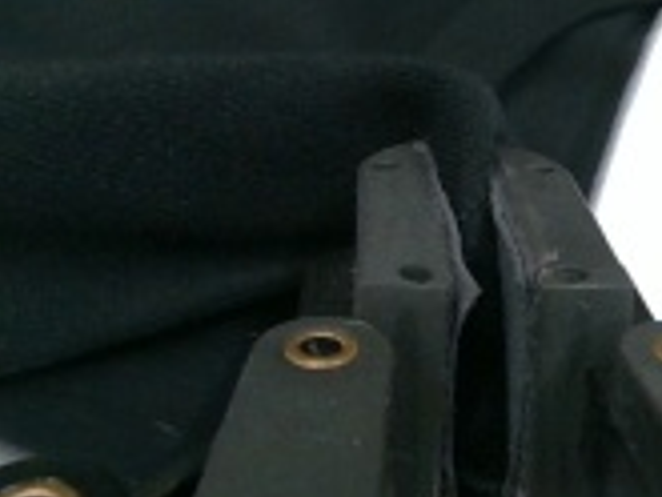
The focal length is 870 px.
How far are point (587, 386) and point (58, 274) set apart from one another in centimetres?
7.7

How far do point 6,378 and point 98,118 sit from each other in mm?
41

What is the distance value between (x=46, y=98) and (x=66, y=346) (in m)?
0.04

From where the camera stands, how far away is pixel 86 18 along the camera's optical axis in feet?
0.56

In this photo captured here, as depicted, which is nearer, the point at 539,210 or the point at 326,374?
the point at 326,374

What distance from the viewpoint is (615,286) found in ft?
0.26

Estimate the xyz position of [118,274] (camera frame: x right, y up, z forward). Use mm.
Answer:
(-30, -4, 128)

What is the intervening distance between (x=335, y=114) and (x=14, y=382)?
0.196ft

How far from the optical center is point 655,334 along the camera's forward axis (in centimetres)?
7.5

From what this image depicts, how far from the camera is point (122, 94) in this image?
4.52 inches

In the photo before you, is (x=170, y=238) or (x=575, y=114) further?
(x=575, y=114)

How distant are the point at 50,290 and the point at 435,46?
8.6cm

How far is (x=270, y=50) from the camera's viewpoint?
0.17 metres

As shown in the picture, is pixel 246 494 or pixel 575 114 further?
pixel 575 114

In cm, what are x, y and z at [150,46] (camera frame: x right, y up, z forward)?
(-3.4, 3.9, 16.8)

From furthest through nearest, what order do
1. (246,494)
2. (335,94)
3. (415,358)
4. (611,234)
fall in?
1. (611,234)
2. (335,94)
3. (415,358)
4. (246,494)

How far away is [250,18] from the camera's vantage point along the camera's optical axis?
171 mm

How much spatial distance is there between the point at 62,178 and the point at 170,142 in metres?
0.01

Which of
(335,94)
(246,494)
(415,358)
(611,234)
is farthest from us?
(611,234)

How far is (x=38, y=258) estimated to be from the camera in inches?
4.94

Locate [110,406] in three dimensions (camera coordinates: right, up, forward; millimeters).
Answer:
(-31, -23, 128)

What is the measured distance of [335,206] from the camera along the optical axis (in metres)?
0.13

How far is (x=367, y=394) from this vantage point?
7.0cm
